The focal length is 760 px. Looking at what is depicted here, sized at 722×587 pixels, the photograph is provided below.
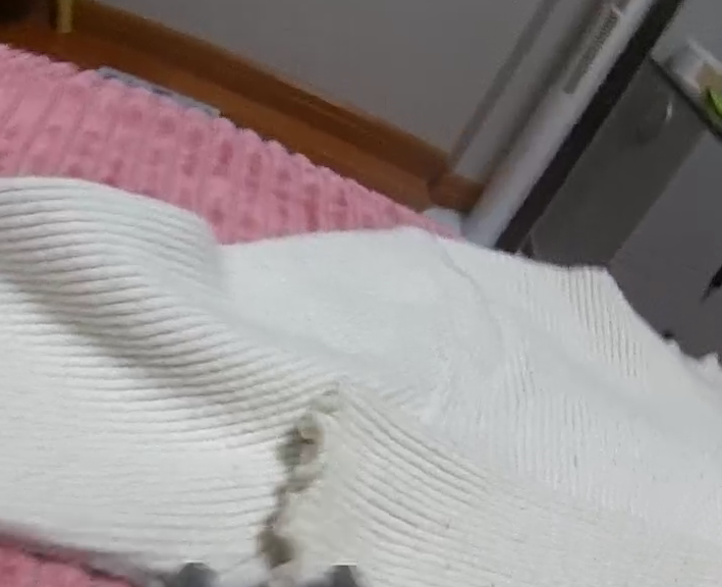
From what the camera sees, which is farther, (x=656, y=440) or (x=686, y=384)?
(x=686, y=384)

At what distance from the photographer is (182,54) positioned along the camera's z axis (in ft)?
5.297

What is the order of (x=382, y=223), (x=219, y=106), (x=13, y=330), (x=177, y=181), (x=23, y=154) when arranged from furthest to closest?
(x=219, y=106)
(x=382, y=223)
(x=177, y=181)
(x=23, y=154)
(x=13, y=330)

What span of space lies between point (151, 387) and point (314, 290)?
0.234ft

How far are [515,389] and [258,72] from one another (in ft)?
4.932

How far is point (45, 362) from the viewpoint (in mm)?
173

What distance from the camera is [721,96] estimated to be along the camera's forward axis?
54.31 inches

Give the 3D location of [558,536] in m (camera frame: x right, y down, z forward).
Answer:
(0.062, 0.072, 0.219)

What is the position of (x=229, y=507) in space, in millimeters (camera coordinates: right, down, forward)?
(-30, 49, 171)

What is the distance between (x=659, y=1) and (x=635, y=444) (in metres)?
1.194

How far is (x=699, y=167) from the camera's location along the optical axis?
3.956 feet

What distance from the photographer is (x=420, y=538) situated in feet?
0.627

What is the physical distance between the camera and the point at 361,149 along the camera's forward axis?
1.715m

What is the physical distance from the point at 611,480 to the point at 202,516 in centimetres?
15.6

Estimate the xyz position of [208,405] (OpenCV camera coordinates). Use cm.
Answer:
(-3.9, 2.8, 19.0)

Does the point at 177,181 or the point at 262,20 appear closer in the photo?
the point at 177,181

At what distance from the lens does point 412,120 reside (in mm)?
1722

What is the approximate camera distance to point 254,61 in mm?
1653

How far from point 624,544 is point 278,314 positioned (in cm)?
13.5

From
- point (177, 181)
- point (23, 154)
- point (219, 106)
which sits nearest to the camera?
point (23, 154)

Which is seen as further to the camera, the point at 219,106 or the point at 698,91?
the point at 219,106

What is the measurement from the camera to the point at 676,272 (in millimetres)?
1322

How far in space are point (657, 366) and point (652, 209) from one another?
101.0cm
